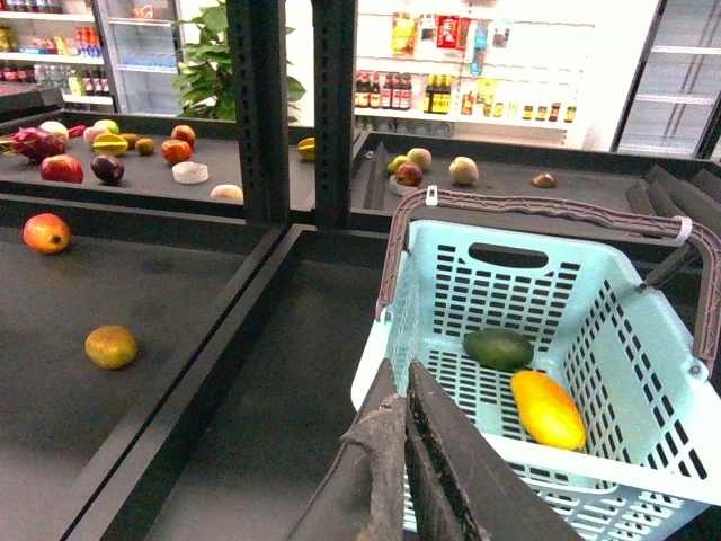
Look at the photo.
Q: Depth to the light teal shopping basket at (631, 339), please.
A: ~0.482 m
Q: What's the camera's distance to the spot at pixel (407, 185)?
A: ~1.277 m
Q: Could you estimate how far the spot at pixel (198, 365) is from the camera?
A: ~0.564 m
Q: So how far is the dragon fruit at (34, 142) from the spot at pixel (468, 327)?
A: ~1.412 m
Q: Would the dragon fruit at (34, 142) be more than 2.1 m from the camera in this shot? (Y/N)
A: N
